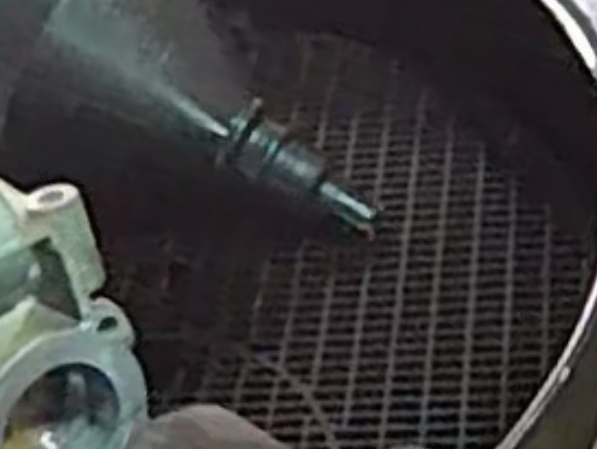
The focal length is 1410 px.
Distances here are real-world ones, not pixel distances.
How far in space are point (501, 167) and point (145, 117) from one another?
163 millimetres

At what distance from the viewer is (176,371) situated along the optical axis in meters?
0.61

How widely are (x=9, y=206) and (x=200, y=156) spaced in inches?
8.31

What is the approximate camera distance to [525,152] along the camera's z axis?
65.0cm

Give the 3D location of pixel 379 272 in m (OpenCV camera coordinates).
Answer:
(0.036, 0.021, 0.623)

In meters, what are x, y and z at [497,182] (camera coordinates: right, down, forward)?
(0.091, -0.019, 0.642)

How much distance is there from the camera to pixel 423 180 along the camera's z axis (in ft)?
2.14

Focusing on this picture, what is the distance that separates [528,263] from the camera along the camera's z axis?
1.985 ft

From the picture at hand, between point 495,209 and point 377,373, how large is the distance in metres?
0.10

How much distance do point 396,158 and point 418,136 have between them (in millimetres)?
17

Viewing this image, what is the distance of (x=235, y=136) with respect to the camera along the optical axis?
0.62 meters

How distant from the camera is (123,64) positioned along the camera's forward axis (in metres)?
0.60

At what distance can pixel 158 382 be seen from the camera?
0.61 meters

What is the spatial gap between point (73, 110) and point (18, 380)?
0.720 feet

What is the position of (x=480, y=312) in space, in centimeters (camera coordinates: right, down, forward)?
(7.7, 3.7, 59.2)

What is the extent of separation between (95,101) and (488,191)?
0.586 feet

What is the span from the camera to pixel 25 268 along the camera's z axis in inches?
16.60

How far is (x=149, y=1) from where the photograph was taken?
2.011ft
